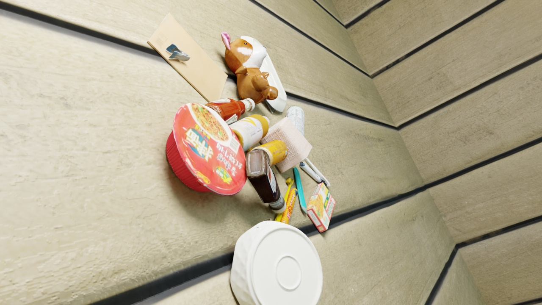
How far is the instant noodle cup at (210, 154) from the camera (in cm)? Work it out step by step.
Opposite edges: (204, 105), (204, 192)
True size parallel to the image plane ≈ 16.7 cm
Size in the image = 192 - 105 = 87 px
Focal length ≈ 390 px
Distance from the camera = focal length × true size / size in the image = 390 × 16.7 / 87 = 74.9 cm
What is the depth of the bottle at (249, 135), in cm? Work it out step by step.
Opposite edges: (237, 138), (268, 119)
True size parallel to the image plane ≈ 8.6 cm
Size in the image = √((268 - 237)² + (138 - 119)²) = 36 px
Distance from the camera = focal length × true size / size in the image = 390 × 8.6 / 36 = 93.2 cm
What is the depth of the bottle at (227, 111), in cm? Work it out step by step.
Opposite edges: (205, 104), (255, 105)
True size parallel to the image plane ≈ 11.7 cm
Size in the image = √((255 - 205)² + (105 - 104)²) = 50 px
Distance from the camera = focal length × true size / size in the image = 390 × 11.7 / 50 = 91.3 cm
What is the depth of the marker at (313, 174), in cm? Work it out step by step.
Opposite edges: (302, 161), (327, 185)
True size parallel to the image plane ≈ 10.6 cm
Size in the image = √((327 - 302)² + (185 - 161)²) = 35 px
Distance from the camera = focal length × true size / size in the image = 390 × 10.6 / 35 = 118.1 cm
